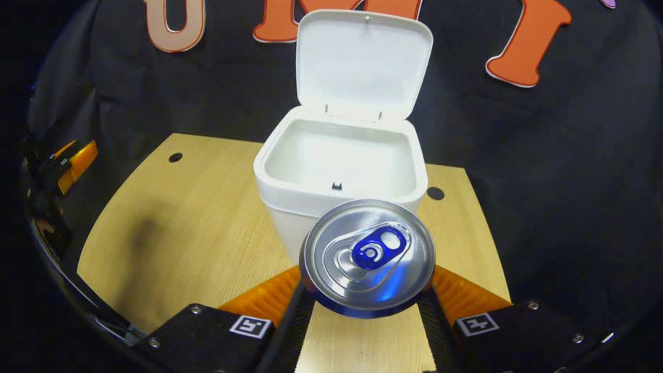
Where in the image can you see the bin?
[341, 178]

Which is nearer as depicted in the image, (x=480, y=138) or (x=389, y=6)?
(x=389, y=6)

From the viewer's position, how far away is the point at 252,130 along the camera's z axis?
0.574m

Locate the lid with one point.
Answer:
(362, 62)

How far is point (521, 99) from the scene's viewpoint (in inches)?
13.42

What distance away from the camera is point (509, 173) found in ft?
1.712

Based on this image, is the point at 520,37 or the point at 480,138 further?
the point at 480,138

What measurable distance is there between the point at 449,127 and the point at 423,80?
5.78 inches

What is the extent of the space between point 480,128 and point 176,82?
0.768 metres

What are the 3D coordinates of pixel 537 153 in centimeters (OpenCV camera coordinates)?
(55.9, -8.7, 44.1)

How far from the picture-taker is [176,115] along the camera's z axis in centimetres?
54.4

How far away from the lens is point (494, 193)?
585mm

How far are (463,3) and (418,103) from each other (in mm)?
255

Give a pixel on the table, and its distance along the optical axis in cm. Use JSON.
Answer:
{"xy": [185, 232], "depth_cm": 40.5}

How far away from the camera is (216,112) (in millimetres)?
531

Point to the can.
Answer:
(368,258)

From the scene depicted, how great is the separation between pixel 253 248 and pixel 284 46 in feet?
1.408

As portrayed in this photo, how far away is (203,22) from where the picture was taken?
30.4 centimetres

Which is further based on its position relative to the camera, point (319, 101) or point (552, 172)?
point (552, 172)

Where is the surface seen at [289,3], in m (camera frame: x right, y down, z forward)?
(-0.084, -0.335, 0.263)

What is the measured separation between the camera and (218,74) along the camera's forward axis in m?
0.425
